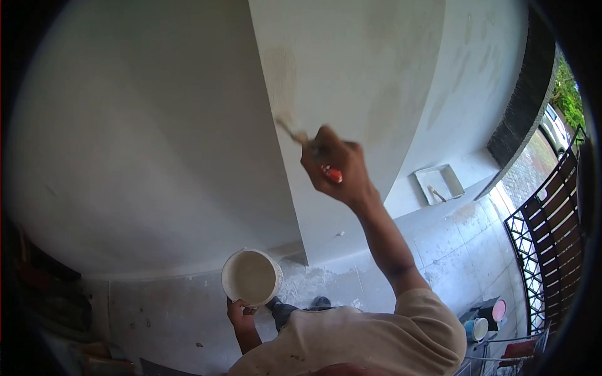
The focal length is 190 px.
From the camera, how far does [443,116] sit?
2.626 feet

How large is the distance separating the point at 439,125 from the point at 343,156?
1.052 meters

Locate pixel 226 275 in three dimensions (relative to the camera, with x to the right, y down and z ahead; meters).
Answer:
(-0.237, 0.288, 0.555)

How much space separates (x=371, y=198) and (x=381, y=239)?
0.280 ft

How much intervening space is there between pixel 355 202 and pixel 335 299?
1.419 meters

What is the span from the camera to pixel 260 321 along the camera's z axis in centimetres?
125.1

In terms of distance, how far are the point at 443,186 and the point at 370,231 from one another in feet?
4.034

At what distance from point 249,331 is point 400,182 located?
127.9 centimetres

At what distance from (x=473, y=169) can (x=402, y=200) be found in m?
1.001

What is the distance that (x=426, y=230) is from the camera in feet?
5.093

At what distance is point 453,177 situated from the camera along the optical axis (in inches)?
43.35

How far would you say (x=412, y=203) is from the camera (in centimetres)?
111.4

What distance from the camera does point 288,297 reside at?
4.559ft

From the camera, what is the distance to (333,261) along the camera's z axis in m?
1.534

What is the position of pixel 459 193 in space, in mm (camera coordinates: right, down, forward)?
(1186, 40, 1047)

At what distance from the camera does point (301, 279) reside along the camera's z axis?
1464mm

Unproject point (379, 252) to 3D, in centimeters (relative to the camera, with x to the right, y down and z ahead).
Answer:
(15.0, 12.0, 32.3)

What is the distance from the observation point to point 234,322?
411mm
